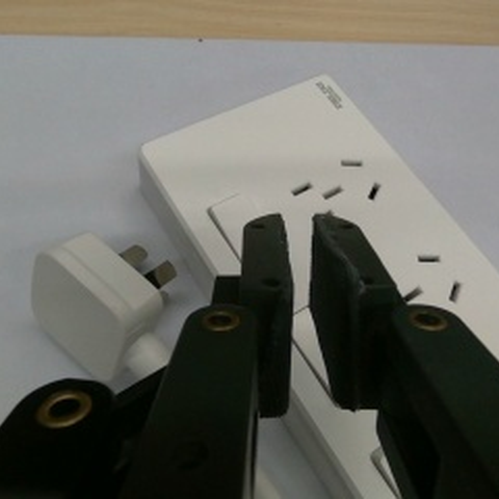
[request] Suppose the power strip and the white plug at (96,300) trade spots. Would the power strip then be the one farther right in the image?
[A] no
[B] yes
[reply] A
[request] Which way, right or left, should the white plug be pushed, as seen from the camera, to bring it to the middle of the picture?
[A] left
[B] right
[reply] B
